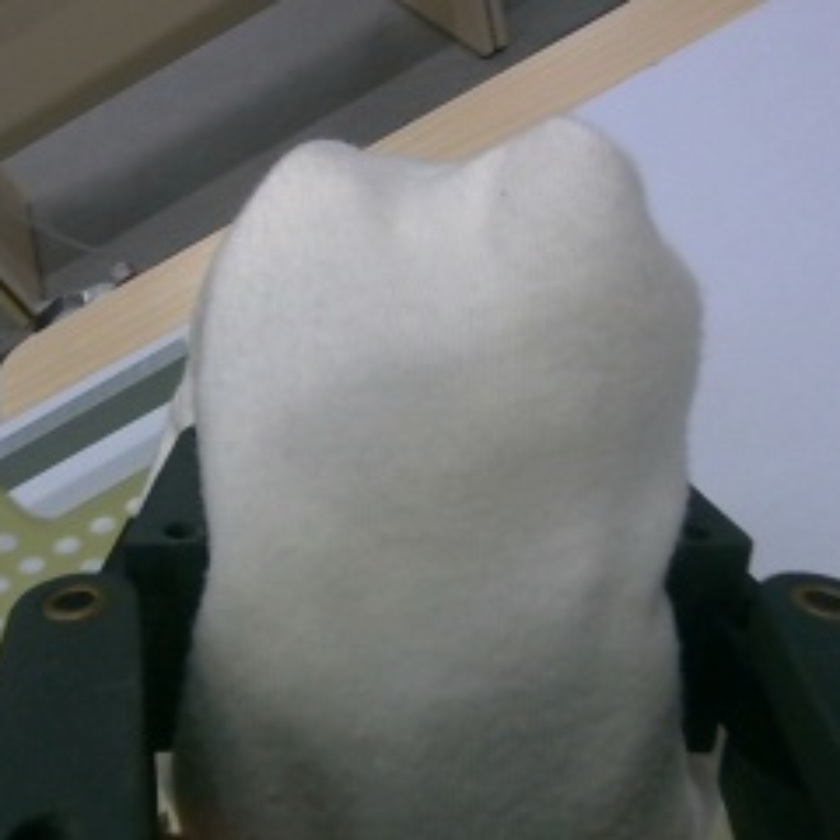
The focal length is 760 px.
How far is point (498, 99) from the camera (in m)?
0.451
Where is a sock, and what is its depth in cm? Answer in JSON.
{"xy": [439, 509], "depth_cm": 6.8}
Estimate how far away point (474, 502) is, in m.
0.068
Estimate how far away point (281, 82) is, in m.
2.025
